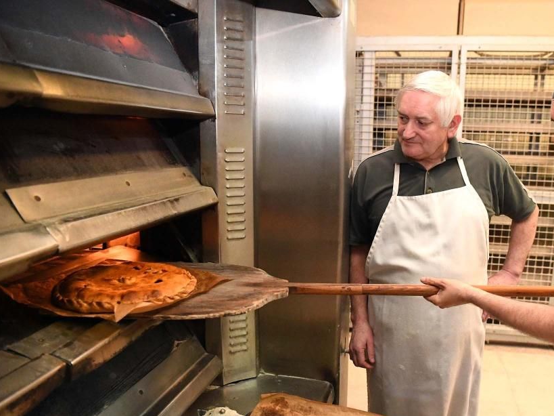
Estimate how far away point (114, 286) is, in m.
1.039
